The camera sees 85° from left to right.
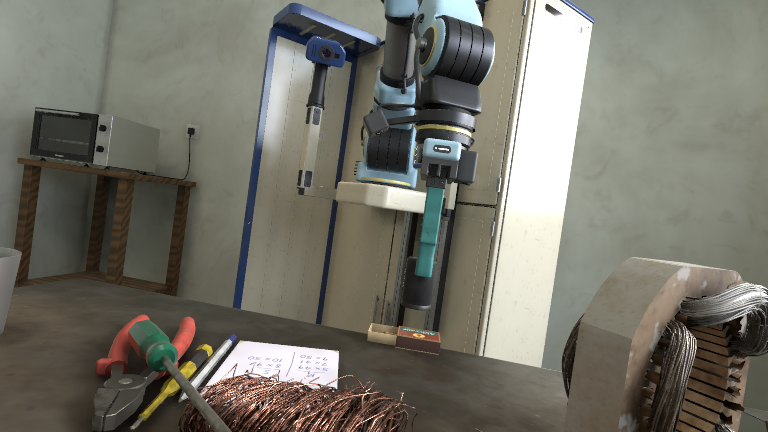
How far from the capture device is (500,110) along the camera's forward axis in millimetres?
956

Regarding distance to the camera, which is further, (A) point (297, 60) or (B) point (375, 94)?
(A) point (297, 60)

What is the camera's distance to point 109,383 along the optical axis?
0.28 meters

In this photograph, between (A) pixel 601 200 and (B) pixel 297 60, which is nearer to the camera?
(B) pixel 297 60

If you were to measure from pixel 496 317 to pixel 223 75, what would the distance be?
7.367 feet

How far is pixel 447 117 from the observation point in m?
0.45

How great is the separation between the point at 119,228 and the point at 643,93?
267.8cm

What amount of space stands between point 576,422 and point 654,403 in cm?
4.1

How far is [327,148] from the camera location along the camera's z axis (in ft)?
4.89

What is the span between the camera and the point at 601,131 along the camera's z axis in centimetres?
214.5

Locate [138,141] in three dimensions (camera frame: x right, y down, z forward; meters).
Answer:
(-1.263, -0.383, 2.151)

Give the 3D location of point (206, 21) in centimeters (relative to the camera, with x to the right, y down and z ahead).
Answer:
(-107.3, -117.6, 252.6)

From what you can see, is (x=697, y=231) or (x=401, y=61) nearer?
(x=401, y=61)

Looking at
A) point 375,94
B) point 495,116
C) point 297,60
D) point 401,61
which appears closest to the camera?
point 401,61

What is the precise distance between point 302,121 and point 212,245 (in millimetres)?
1414

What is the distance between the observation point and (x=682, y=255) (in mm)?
2079

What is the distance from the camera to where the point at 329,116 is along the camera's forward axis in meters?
1.48

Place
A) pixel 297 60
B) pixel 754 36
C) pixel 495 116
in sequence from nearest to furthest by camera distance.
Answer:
1. pixel 495 116
2. pixel 297 60
3. pixel 754 36

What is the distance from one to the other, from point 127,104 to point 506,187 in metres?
2.60

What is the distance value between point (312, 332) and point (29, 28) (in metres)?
2.67

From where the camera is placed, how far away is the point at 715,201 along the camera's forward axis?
205.5 cm

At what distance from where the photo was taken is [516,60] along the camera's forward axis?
935 mm

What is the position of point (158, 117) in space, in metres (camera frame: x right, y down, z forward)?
(-1.391, -0.608, 2.579)
